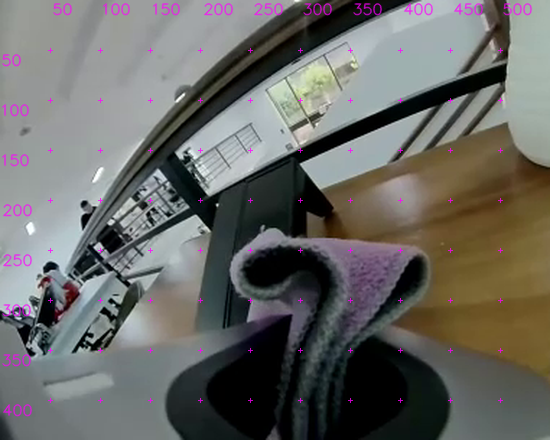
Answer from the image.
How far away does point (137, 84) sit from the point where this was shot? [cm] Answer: 436.0
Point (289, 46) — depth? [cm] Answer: 33.2
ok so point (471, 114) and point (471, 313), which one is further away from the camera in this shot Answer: point (471, 114)
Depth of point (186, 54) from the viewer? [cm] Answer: 432.7
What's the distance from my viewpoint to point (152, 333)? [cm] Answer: 40.9
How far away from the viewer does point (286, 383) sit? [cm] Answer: 7.7
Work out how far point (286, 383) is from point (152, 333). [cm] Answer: 45.3
